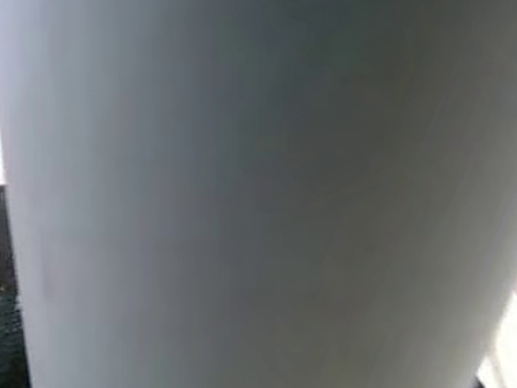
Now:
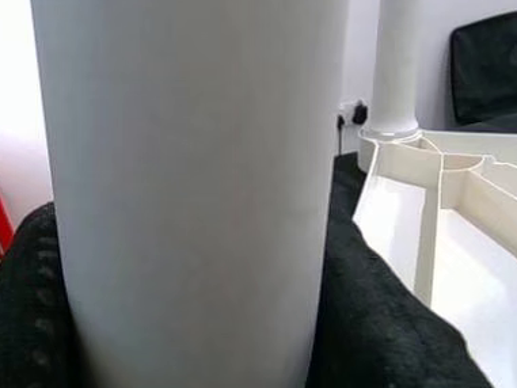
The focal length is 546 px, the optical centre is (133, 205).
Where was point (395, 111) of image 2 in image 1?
hidden
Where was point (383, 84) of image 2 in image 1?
hidden
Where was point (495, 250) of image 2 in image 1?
hidden
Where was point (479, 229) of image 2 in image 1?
hidden
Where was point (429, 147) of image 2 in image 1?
hidden
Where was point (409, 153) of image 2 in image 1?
hidden
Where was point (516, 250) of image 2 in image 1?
hidden
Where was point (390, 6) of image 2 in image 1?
out of view
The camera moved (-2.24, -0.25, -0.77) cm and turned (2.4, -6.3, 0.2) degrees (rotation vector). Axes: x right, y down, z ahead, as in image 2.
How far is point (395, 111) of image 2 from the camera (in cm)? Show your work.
In image 1: hidden, so can't triangulate
Depth by eye: about 47.7 cm
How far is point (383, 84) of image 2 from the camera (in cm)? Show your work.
In image 1: hidden, so can't triangulate
Depth by eye: about 47.6 cm
